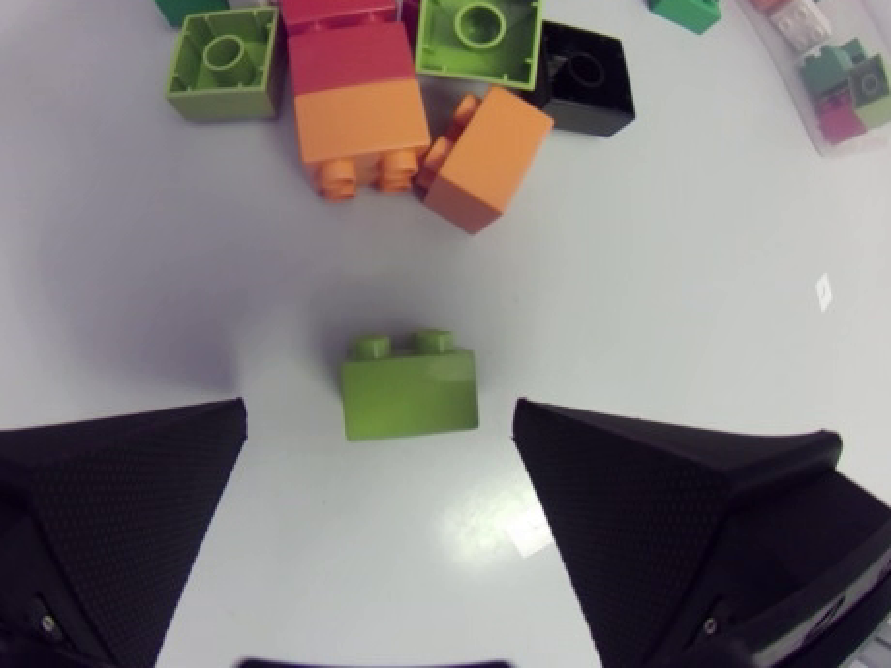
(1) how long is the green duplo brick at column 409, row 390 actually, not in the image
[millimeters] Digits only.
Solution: 30
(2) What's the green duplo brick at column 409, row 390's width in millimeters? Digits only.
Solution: 19
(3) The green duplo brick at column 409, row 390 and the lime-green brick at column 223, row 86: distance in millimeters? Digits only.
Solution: 104
